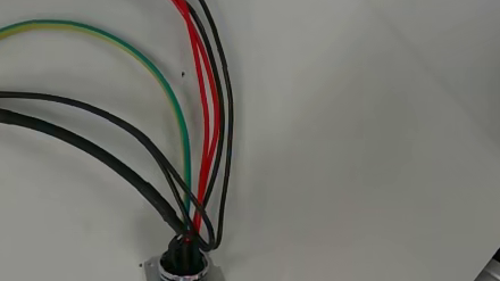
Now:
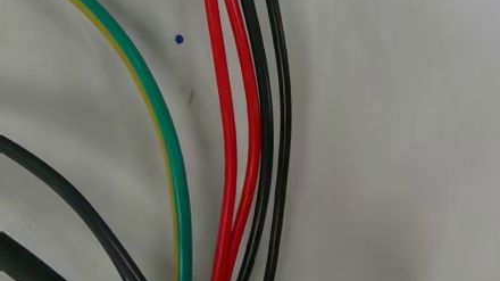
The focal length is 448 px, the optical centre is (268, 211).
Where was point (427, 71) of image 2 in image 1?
[299, 94]
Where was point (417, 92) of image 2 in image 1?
[295, 104]
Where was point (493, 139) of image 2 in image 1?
[335, 126]
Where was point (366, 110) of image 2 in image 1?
[271, 113]
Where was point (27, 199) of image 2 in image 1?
[120, 154]
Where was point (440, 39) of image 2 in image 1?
[304, 80]
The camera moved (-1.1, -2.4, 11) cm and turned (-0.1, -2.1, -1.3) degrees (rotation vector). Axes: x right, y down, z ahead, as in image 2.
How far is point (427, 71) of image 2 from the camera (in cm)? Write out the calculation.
Same point in image 1: (299, 94)
Lens distortion: small
Corrected for the turn = (299, 94) rotated by (0.1, 2.1, 1.3) degrees = (318, 94)
Shift in x = 318 - 427 = -109 px
Pixels from centre = 318 - 268 = 50 px
Depth = (focal length * move right - pixels from centre * move ahead) / shift = (448 * (-1.1) - 50 * 11) / (-109) = (-492.8 - 550) / (-109) = -1042.8 / (-109) = 9.6 cm
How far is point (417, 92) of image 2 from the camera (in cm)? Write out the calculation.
Same point in image 1: (295, 104)
Lens distortion: small
Corrected for the turn = (295, 104) rotated by (0.1, 2.1, 1.3) degrees = (314, 104)
Shift in x = 314 - 417 = -103 px
Pixels from centre = 314 - 268 = 46 px
Depth = (focal length * move right - pixels from centre * move ahead) / shift = (448 * (-1.1) - 46 * 11) / (-103) = (-492.8 - 506) / (-103) = -998.8 / (-103) = 9.7 cm
